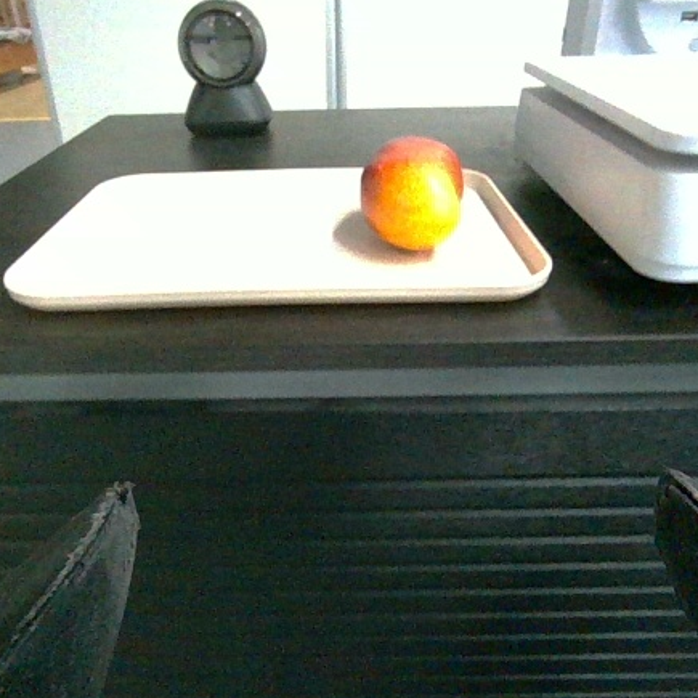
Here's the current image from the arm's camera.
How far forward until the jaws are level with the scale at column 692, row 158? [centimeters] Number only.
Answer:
23.8
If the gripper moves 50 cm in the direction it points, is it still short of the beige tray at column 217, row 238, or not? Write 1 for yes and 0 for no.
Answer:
0
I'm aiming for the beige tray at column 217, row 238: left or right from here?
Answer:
left
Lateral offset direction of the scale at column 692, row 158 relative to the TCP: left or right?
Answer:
right
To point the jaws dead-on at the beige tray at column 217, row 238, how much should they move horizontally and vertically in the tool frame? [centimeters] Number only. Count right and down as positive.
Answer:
-8.6, 9.0
